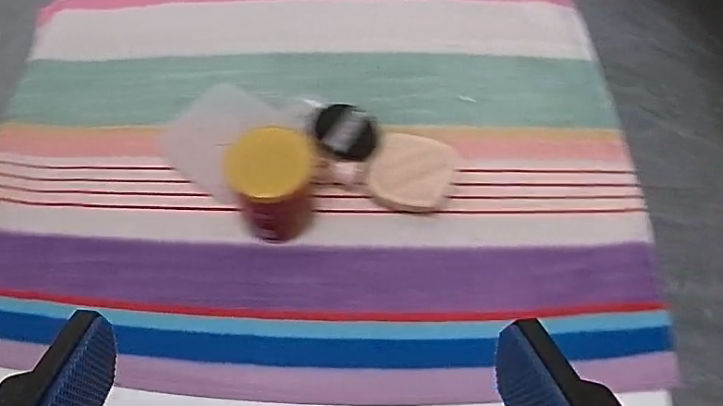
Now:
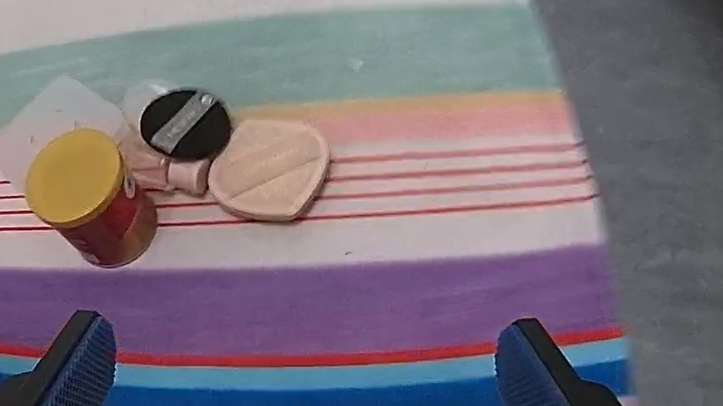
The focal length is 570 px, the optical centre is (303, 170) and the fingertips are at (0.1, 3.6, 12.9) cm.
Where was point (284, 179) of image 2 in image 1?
[425, 181]
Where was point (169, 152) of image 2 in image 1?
[342, 152]
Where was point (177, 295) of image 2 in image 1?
[339, 266]
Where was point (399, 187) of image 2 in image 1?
[509, 193]
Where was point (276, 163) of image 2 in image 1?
[418, 167]
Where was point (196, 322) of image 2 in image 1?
[357, 287]
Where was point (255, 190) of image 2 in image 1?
[403, 187]
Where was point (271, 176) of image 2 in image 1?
[415, 177]
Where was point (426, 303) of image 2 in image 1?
[532, 278]
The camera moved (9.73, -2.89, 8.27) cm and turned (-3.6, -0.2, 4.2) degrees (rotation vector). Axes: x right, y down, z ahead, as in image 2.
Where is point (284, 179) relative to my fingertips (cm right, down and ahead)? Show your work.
In image 1: (425, 181)
Lens distortion: small
Without the rotation = (425, 181) rotated by (3.6, 0.2, -4.2) degrees = (426, 136)
Parallax in x = 426 - 284 = 142 px
Pixels from centre = 426 - 303 = 123 px
Depth = (focal length · move right - pixels from centre · move ahead) / parallax = (570 · 9.73 - 123 · 8.27) / 142 = (5546.1 - 1017.21) / 142 = 4528.89 / 142 = 31.9 cm
Right of the camera = (x - centre x) · depth / focal length = (284 - 303) · 31.9 / 570 = -1.1 cm
Down from the camera = (y - centre y) · depth / focal length = (179 - 170) · 31.9 / 570 = 0.5 cm
Offset = (right, down, depth) - fingertips = (-1.1, 0.5, 31.9) - (0.1, 3.6, 12.9) = (-1.2, -3.1, 19.0) cm
Is that point where the fingertips would close? no
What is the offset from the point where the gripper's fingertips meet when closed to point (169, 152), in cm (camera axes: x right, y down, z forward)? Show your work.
In image 1: (342, 152)
Lens distortion: small
Without the rotation = (342, 152) rotated by (3.6, 0.2, -4.2) degrees = (341, 113)
Parallax in x = 341 - 169 = 172 px
Pixels from centre = 341 - 303 = 38 px
Depth = (focal length · move right - pixels from centre · move ahead) / parallax = (570 · 9.73 - 38 · 8.27) / 172 = (5546.1 - 314.26) / 172 = 5231.84 / 172 = 30.4 cm
Right of the camera = (x - centre x) · depth / focal length = (169 - 303) · 30.4 / 570 = -7.1 cm
Down from the camera = (y - centre y) · depth / focal length = (152 - 170) · 30.4 / 570 = -1.0 cm
Offset = (right, down, depth) - fingertips = (-7.1, -1.0, 30.4) - (0.1, 3.6, 12.9) = (-7.2, -4.6, 17.5) cm
Is that point where the fingertips would close? no
